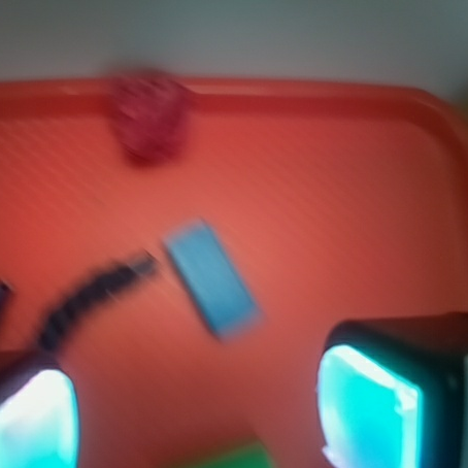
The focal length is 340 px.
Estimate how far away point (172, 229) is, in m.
0.216
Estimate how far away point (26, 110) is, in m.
0.219
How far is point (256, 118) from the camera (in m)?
0.232
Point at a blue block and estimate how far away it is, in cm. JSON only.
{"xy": [225, 303], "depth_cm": 20.1}
